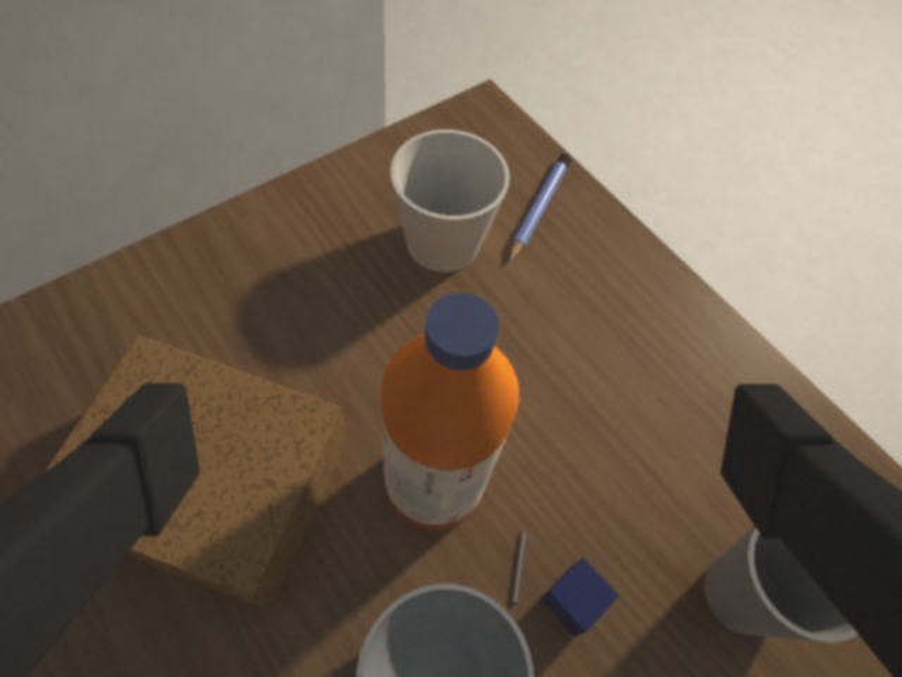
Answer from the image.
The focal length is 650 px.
(1) In the eye-in-hand camera, how far vertically is the cube at (x=579, y=597) from the gripper's approach line?
Solution: 23.2 cm down
(2) What is the separation between the fingertips and the bottle?
Solution: 17.4 cm
(3) How far does the TCP still need to travel forward to reach the level of the cup at (x=782, y=588)?
Solution: 23.2 cm
(4) Before grasping, in my camera's picture, do I need to go up or down to point straight at the driver bit?
Solution: Down
(5) Which vertical adjustment, up or down in the camera picture, aims the jaws straight at the box at (x=243, y=468)?
Solution: Down
(6) Relative distance to fingertips: is point (x=413, y=351) or the cup at (x=447, y=188) closer?
Solution: Point (x=413, y=351)
